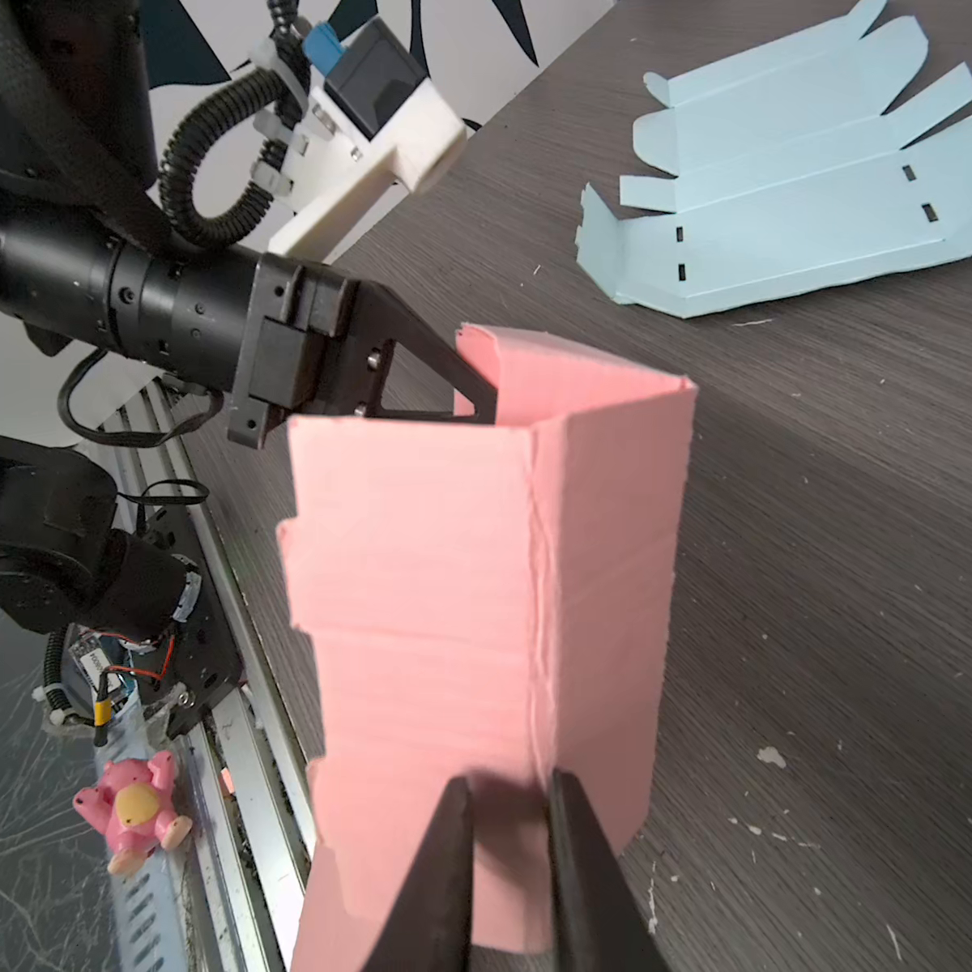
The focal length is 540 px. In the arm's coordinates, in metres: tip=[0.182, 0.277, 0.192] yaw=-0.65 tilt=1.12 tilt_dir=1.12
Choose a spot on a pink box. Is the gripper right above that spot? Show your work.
Pink box: at (445, 588)
Going straight down, the gripper lands at: (523, 800)
Offset right in the picture ≈ -0.004 m
Offset up in the picture ≈ 0.026 m
Picture right, in the arm's axes = (cos(yaw), sin(yaw)) = (cos(-0.65), sin(-0.65)) = (0.796, -0.605)
Picture up, in the arm's axes = (-sin(yaw), cos(yaw)) = (0.605, 0.796)
Move = offset right · picture right + offset up · picture up = -0.004 · (0.796, -0.605) + 0.026 · (0.605, 0.796) = (0.013, 0.023) m
Goal = tip + move = (0.182, 0.277) + (0.013, 0.023) = (0.195, 0.300) m
Length of the move = √(0.013² + 0.023²) = 0.026 m
Lined up (within 0.02 m)? 0.026 ≥ 0.02, so no
